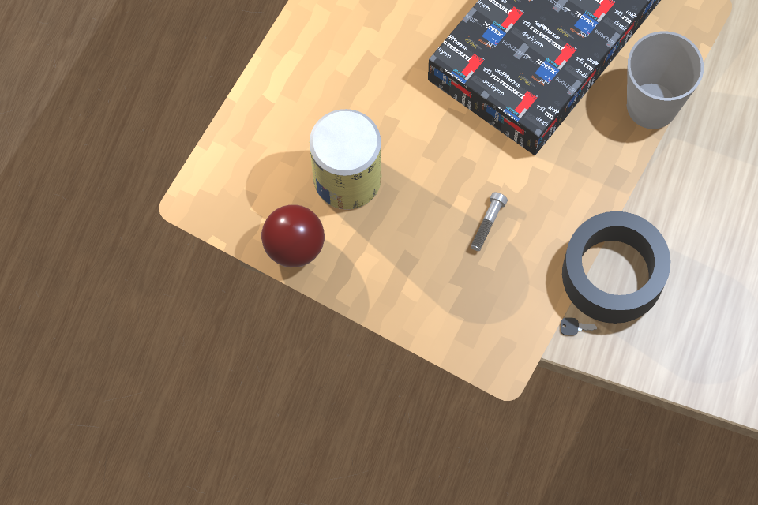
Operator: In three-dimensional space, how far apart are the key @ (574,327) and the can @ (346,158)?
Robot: 0.30 metres
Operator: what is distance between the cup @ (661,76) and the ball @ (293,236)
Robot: 0.45 metres
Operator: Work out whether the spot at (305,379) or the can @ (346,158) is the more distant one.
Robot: the spot at (305,379)
